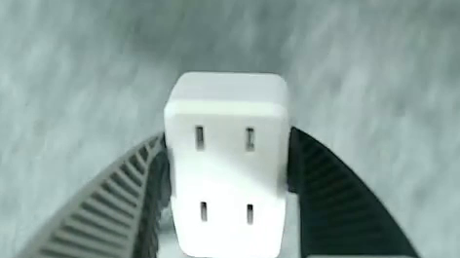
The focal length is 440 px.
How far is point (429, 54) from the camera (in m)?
0.139
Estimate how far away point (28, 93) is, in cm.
16.1
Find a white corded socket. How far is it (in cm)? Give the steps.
Location: (226, 119)
Edges: (171, 169), (286, 169)
Size in pixels = 286 − 171 = 115 px
Actual size ≈ 3.0 cm
Distance from the camera = focal length × actual size ÷ size in pixels = 440 × 3.0 ÷ 115 = 11.5 cm
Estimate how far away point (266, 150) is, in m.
0.109
